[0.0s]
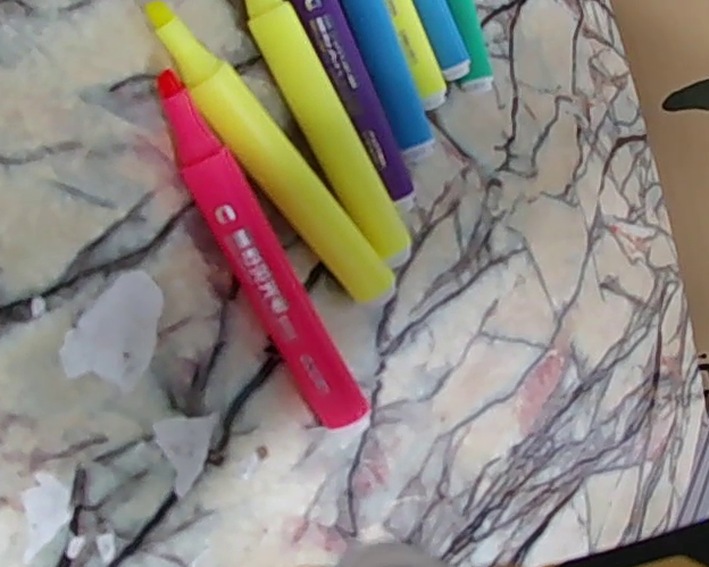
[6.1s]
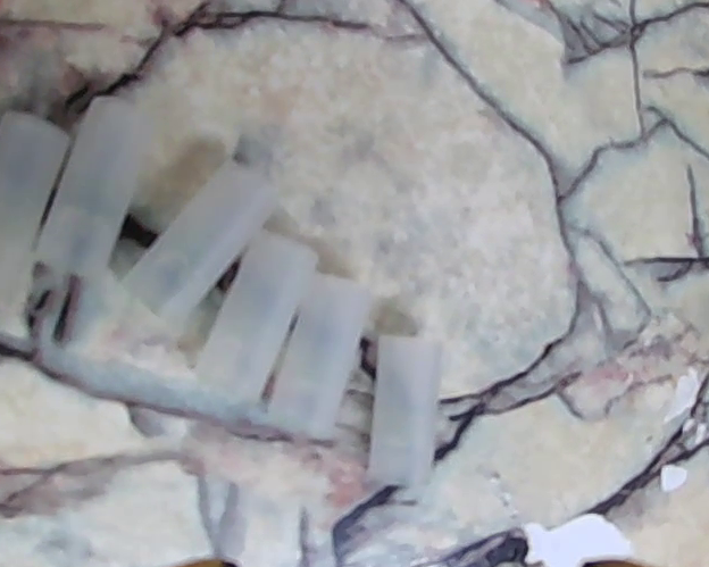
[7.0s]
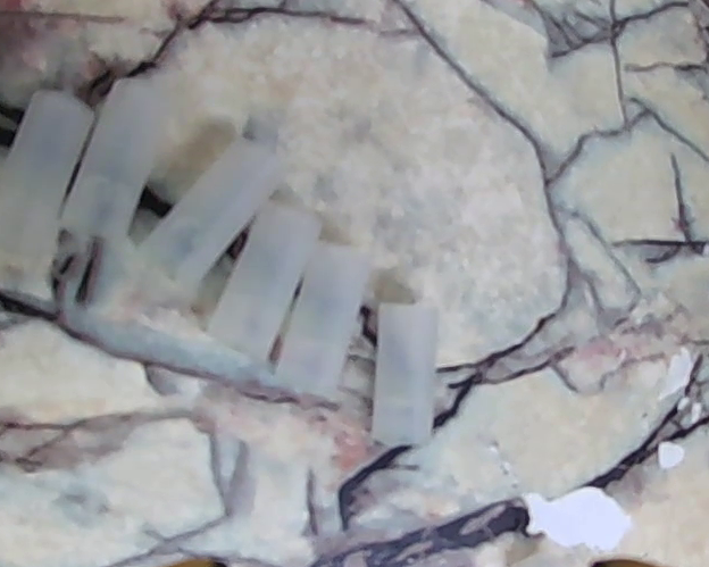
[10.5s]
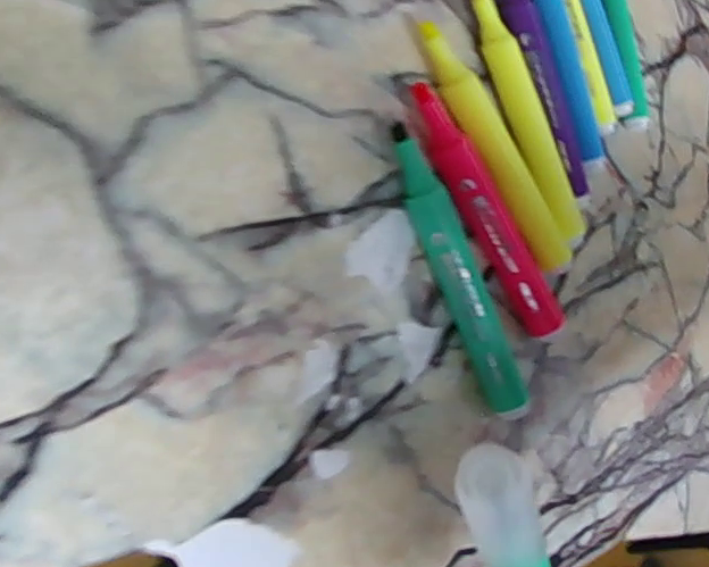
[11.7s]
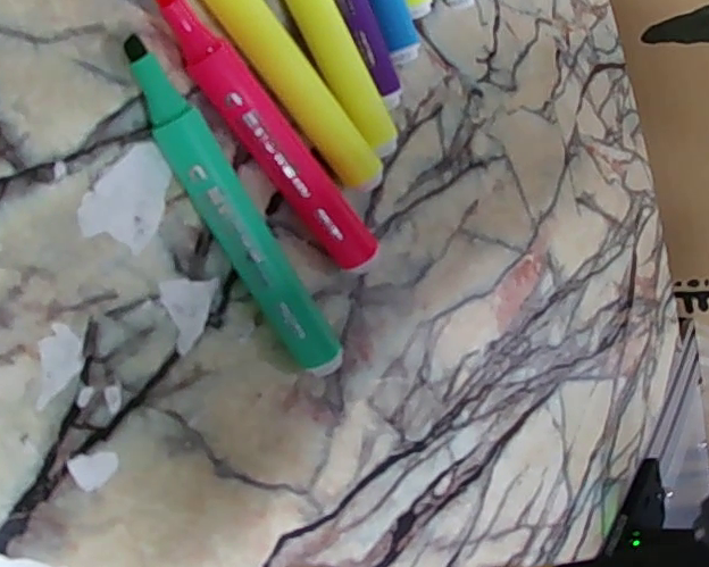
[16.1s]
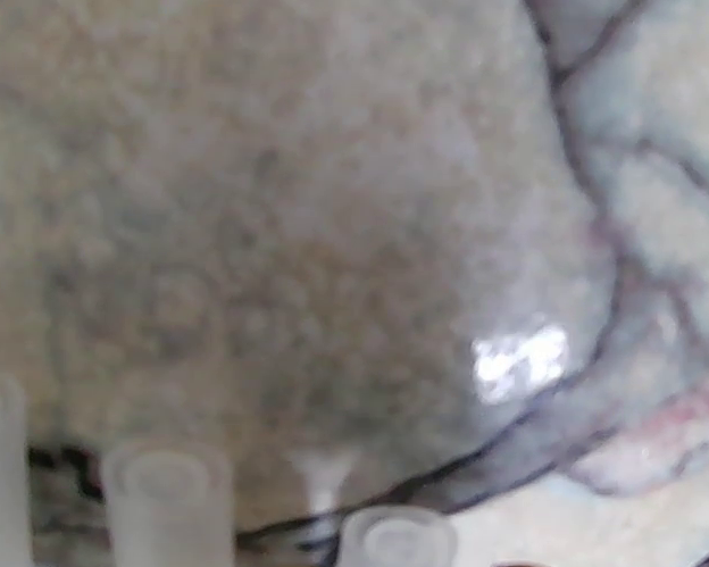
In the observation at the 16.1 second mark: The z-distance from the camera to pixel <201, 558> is 9.8cm.
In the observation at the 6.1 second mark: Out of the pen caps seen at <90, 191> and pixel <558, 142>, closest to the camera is the pen caps seen at <90, 191>.
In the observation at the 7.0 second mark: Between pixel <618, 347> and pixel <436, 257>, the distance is 7.7cm.
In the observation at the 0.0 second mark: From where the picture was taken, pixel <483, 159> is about 34.8cm away.
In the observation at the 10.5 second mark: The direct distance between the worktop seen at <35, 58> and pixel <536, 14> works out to 24.6cm.
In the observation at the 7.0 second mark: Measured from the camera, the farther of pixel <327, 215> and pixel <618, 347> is pixel <618, 347>.
